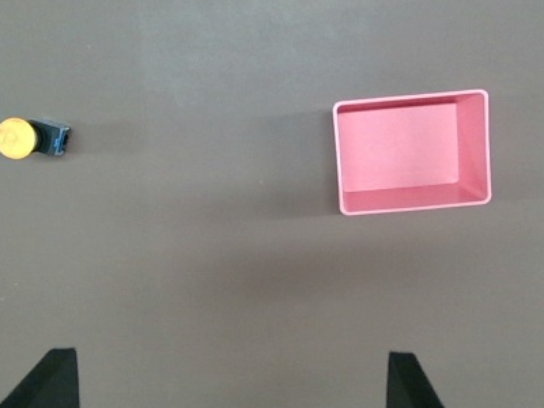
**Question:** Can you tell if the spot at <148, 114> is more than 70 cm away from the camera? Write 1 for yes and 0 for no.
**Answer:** 0

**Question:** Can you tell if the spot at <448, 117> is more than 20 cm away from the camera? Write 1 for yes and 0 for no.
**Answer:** 1

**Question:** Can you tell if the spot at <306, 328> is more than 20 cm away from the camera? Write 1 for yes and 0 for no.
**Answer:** 1

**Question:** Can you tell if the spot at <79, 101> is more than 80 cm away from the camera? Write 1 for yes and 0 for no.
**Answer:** 0

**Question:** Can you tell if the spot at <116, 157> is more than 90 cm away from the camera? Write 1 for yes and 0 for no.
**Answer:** 0

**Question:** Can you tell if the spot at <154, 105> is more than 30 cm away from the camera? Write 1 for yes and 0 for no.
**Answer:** 1

